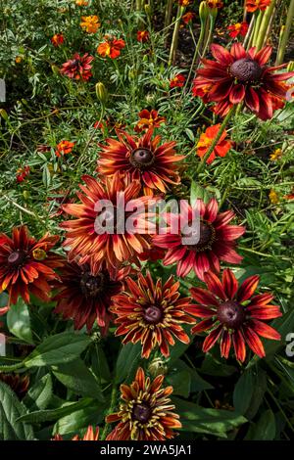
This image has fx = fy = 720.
From where the picture was taken, the serrated leaf at (58, 349) is about 0.601 m away.
In camera coordinates, the flower center disc at (246, 69) has a depth of 0.597 m.
The picture puts the small orange flower at (144, 411) at a depth of 0.562 m.
